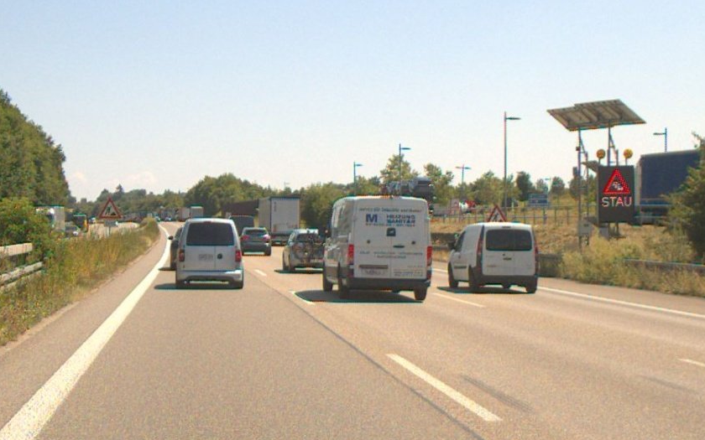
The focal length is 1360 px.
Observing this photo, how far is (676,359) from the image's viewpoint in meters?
17.9

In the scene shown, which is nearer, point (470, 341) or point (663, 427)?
point (663, 427)

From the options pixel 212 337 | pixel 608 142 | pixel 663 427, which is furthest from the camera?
pixel 608 142

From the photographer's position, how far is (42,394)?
41.9ft

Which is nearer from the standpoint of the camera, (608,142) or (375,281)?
(375,281)

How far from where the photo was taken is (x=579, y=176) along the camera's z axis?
57151 mm

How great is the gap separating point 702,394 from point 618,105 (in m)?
38.7

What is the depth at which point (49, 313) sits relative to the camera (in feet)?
77.1

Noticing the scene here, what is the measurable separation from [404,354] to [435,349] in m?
0.87

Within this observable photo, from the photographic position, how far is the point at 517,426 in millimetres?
11278

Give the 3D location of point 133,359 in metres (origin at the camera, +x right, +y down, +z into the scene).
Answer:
(-2.66, 1.63, 16.38)

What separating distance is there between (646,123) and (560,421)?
1639 inches

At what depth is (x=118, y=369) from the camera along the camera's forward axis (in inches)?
598

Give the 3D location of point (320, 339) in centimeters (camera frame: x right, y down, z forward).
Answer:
(-47, 167, 1984)

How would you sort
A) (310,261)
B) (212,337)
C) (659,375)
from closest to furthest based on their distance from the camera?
(659,375)
(212,337)
(310,261)

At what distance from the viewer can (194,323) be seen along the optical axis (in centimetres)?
2297

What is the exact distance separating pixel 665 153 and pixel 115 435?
67679 mm

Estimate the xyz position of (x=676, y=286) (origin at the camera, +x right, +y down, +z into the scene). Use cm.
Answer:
(883, 173, 3815)

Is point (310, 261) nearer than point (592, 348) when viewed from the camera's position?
No

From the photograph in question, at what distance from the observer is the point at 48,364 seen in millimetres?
15593

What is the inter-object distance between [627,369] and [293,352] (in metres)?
4.22

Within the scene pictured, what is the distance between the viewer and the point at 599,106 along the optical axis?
5259 centimetres

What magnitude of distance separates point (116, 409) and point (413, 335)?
32.3 ft
